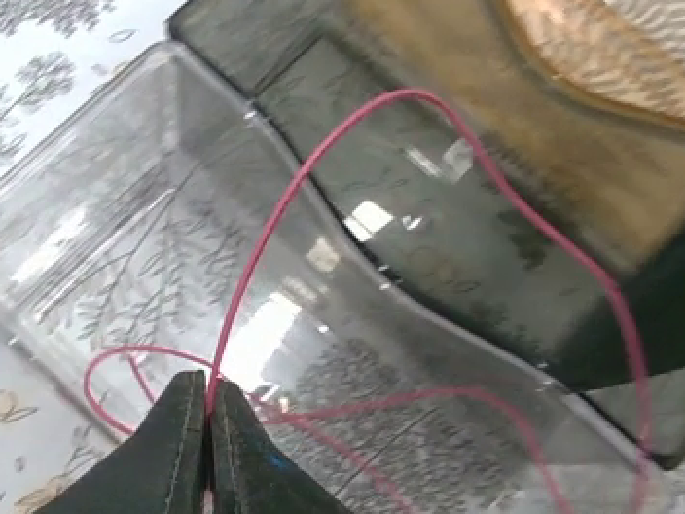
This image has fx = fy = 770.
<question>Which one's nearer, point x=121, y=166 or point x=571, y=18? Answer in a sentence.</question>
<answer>I'd say point x=121, y=166.</answer>
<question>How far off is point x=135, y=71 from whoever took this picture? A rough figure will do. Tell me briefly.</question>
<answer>10 inches.</answer>
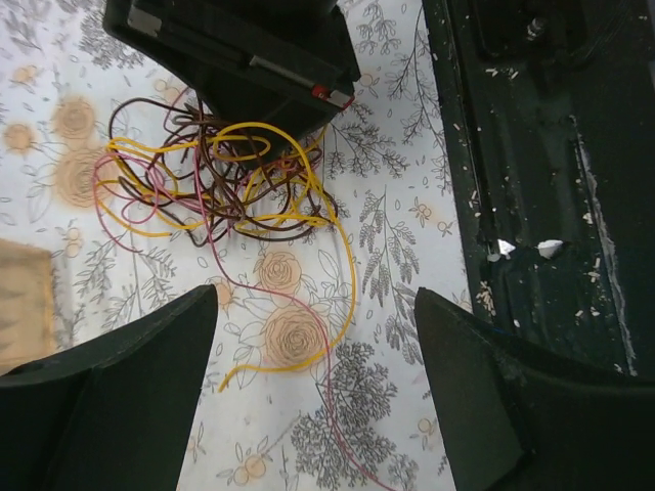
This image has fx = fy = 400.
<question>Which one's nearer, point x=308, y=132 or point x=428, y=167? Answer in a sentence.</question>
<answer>I'd say point x=308, y=132.</answer>
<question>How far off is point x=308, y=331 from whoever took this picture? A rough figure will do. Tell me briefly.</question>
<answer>10 inches.</answer>
